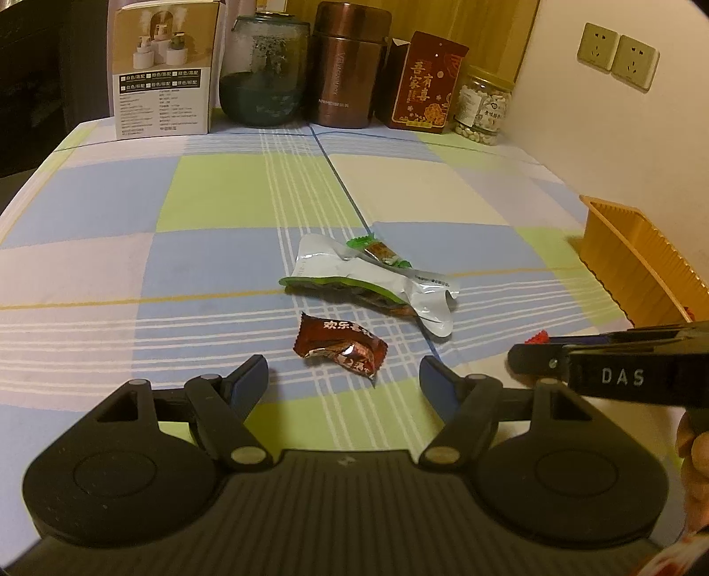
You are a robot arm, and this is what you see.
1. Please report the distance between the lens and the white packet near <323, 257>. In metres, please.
The camera is 0.227 metres from the white packet near <323, 257>.
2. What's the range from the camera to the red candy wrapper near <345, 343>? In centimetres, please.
17.7 centimetres.
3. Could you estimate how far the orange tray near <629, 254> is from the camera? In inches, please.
9.3 inches or so.
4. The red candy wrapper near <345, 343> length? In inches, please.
Estimated 2.0 inches.
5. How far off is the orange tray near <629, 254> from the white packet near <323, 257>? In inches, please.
About 11.6 inches apart.
